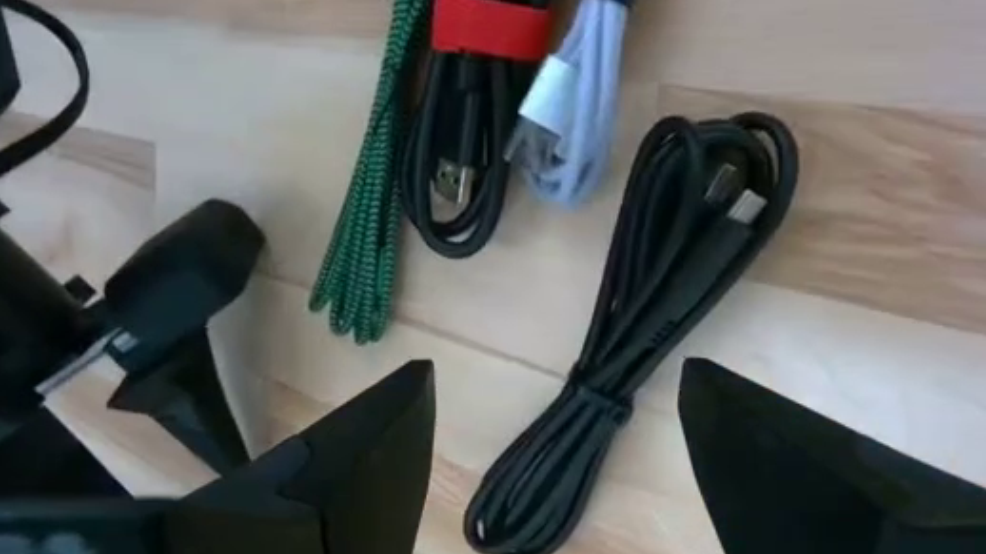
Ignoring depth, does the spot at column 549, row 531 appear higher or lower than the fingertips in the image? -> The spot at column 549, row 531 is lower in the image.
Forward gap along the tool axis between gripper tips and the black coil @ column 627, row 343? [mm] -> Roughly 48 mm.
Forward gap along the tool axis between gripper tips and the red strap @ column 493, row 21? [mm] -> Roughly 72 mm.
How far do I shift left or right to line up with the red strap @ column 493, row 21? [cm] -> Maybe 1.4 cm to the left.
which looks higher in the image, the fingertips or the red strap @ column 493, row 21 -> The red strap @ column 493, row 21 is higher in the image.
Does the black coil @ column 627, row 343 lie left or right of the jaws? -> Confirmed: right.
